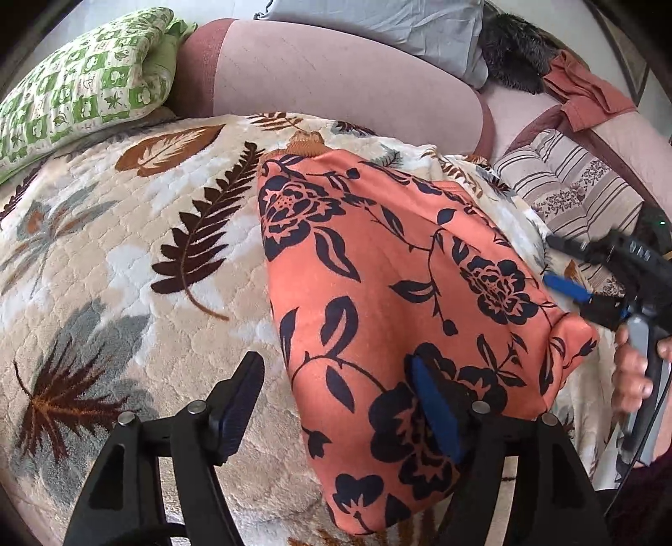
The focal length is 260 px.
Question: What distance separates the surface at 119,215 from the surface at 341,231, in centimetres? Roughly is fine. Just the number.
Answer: 21

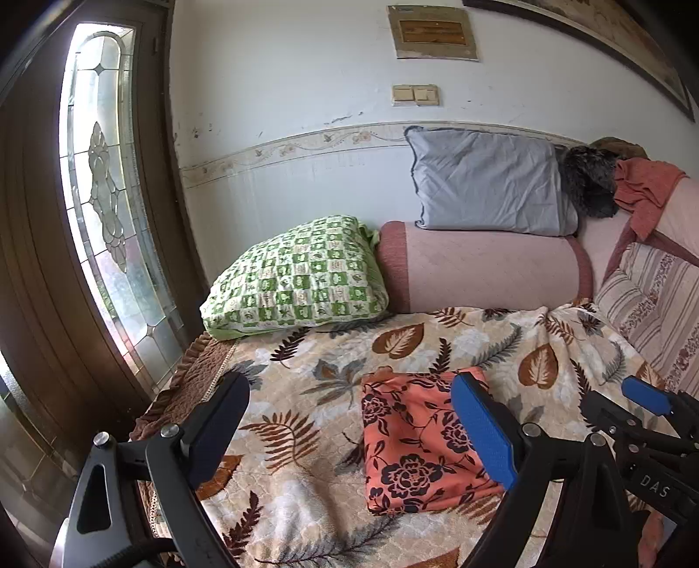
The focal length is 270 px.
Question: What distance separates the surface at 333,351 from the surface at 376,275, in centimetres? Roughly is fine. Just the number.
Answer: 27

